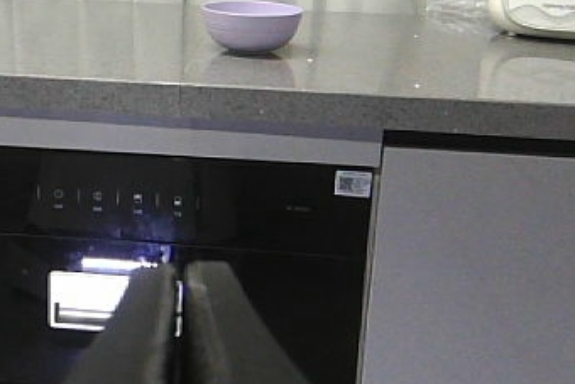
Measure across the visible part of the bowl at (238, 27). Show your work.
Physical size ≈ 11.3 cm
Edges: (207, 27), (296, 27)
Size in the image = 296 − 207 = 89 px
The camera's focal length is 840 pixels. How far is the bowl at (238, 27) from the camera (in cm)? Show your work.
Distance = focal length × physical size / size in the image = 840 × 11.3 / 89 = 106.7 cm
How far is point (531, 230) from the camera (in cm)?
94.5
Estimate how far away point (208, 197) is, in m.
0.976
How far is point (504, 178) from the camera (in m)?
0.932
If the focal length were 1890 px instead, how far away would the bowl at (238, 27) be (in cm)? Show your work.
Distance = focal length × physical size / size in the image = 1890 × 11.3 / 89 = 240.0 cm
